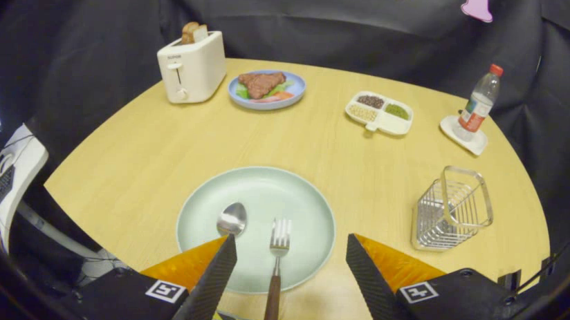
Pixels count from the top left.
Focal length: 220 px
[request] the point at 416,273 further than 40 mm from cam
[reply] yes
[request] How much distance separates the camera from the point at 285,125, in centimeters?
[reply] 46.1 cm
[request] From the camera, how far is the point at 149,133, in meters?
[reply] 0.429 m
